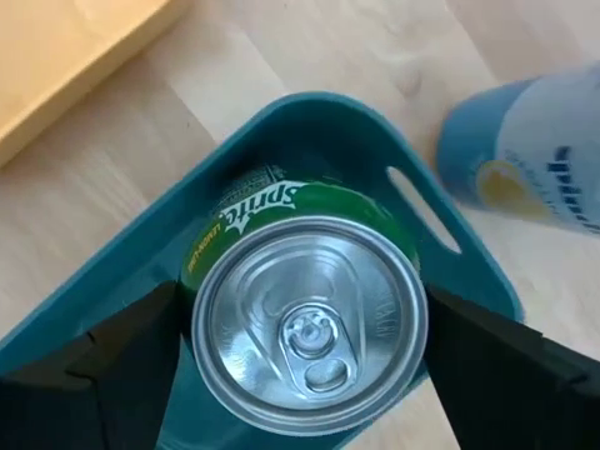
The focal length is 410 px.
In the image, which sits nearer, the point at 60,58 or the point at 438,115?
the point at 60,58

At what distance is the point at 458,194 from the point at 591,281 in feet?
0.380

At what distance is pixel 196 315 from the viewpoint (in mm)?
85

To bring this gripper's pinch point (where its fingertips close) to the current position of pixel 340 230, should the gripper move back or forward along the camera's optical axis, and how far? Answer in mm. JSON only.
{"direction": "back", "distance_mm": 24}

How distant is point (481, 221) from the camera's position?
0.244m

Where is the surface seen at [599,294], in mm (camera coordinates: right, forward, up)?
(184, 264, -43)

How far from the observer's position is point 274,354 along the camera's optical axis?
0.089 m

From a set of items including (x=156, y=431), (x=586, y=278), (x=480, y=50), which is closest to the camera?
(x=156, y=431)

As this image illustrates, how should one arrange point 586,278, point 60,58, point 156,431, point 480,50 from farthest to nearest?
point 586,278 → point 480,50 → point 60,58 → point 156,431

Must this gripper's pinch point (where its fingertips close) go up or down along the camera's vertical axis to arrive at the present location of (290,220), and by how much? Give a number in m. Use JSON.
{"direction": "up", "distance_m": 0.020}

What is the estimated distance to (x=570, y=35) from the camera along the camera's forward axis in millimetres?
234

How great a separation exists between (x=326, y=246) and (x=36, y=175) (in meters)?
0.184

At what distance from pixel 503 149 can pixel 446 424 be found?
18.2cm

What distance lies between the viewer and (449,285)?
0.201 meters

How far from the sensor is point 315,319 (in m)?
0.088

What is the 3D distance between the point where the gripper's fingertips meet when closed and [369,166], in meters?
0.087

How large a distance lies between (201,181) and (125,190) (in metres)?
0.086

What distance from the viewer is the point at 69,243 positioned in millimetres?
207

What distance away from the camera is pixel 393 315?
0.092 m

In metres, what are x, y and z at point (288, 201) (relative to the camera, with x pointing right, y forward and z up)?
(-0.003, 0.088, 0.005)

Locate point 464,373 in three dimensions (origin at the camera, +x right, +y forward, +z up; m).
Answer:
(0.034, 0.087, -0.031)

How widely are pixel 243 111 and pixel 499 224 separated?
0.529 feet

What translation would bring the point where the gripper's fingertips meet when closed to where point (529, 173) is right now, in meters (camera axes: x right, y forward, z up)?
(0.084, 0.047, 0.038)

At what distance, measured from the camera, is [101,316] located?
0.210m

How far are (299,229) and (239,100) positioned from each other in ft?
0.479

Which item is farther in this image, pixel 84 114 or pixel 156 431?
pixel 84 114

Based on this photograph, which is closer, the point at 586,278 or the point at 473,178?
the point at 473,178
